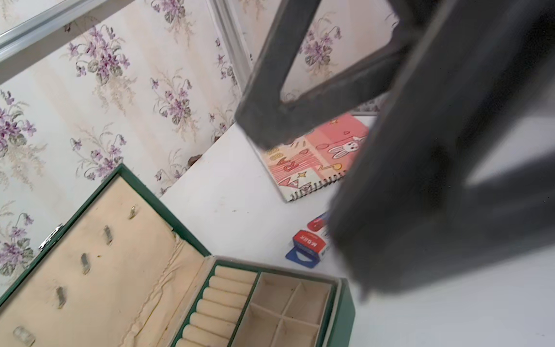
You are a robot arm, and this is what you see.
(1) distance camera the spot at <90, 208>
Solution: approximately 0.341 m
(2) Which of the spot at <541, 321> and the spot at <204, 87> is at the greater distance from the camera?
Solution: the spot at <204, 87>
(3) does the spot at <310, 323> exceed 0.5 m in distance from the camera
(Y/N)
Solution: N
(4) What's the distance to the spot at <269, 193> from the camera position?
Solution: approximately 0.597 m
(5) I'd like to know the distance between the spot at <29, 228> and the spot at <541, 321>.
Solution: approximately 0.709 m
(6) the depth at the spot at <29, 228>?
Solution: approximately 0.519 m
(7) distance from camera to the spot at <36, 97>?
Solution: approximately 0.515 m
